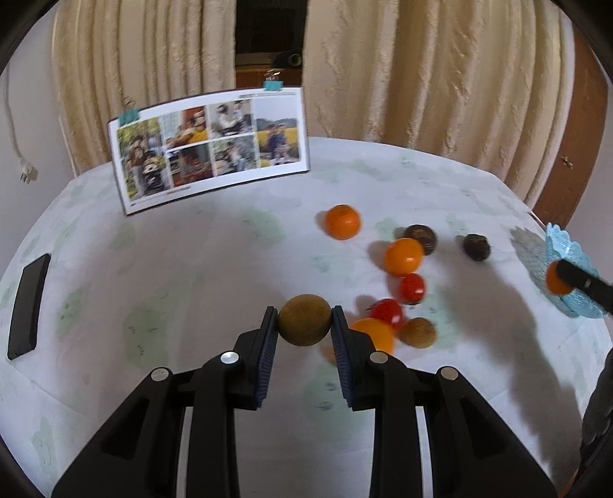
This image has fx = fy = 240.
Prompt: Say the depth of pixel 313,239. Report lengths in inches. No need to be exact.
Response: 10

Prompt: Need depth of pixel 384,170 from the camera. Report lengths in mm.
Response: 397

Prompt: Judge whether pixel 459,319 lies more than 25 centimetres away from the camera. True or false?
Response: False

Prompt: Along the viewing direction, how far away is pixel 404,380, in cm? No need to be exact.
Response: 6

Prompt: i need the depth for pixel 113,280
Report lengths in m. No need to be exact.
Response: 0.19

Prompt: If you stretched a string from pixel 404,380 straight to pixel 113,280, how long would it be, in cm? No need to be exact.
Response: 27

